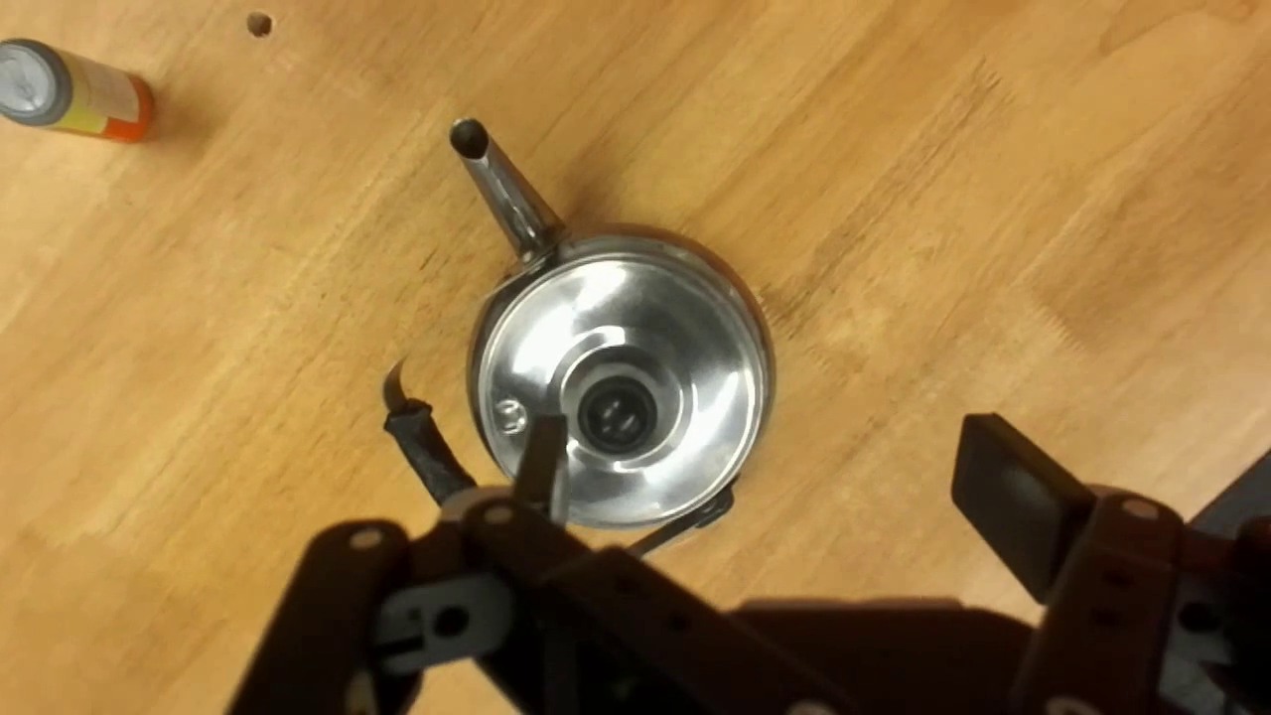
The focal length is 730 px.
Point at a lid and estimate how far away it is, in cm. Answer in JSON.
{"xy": [624, 346], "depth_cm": 22.7}
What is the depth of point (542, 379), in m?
0.234
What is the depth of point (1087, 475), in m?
0.330
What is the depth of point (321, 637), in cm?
8.6
